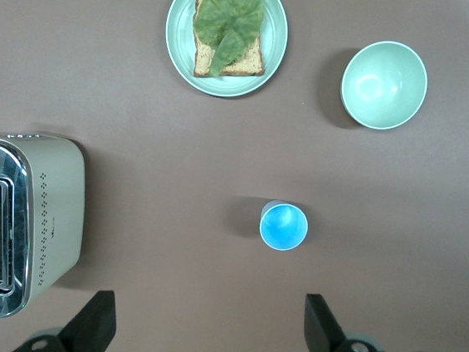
how much further forward from the fingertips to the smooth tapered plastic cup at 284,222
Report lengths in meters.
About 0.415 meters.
Does the end effector need a leftward or rightward shift to align with the smooth tapered plastic cup at 284,222?
Right.
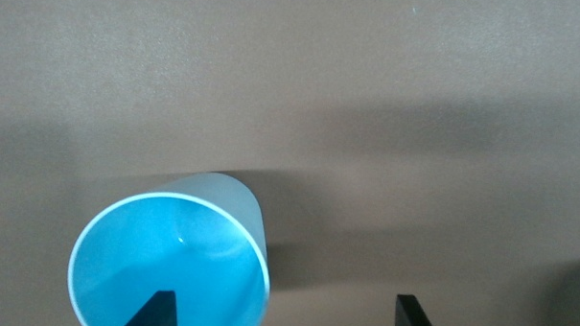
how much further forward from the fingertips to the smooth tapered plastic cup at 186,237
Report lengths in meters.
About 0.056 meters.
Does the end effector need a leftward or rightward shift to align with the smooth tapered plastic cup at 186,237?
Left.
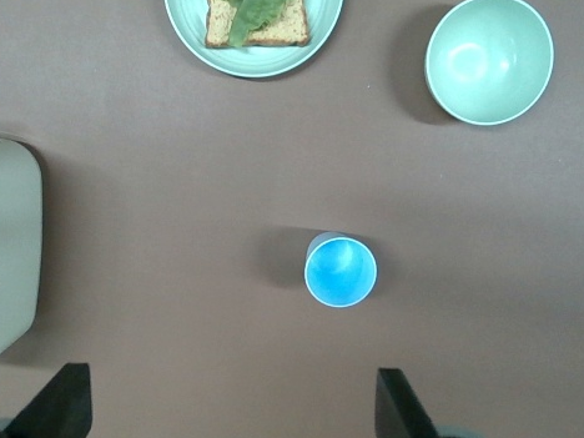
how much further forward from the fingertips to the smooth tapered plastic cup at 340,265
Report lengths in meters.
About 0.417 meters.
Does the end effector need a leftward or rightward shift to align with the smooth tapered plastic cup at 340,265?
Right.
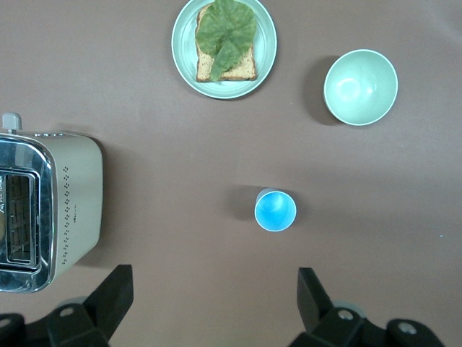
how much further forward from the fingertips to the smooth tapered plastic cup at 275,206
Report lengths in meters.
About 0.417 meters.
Does the end effector need a leftward or rightward shift to align with the smooth tapered plastic cup at 275,206?
Right.
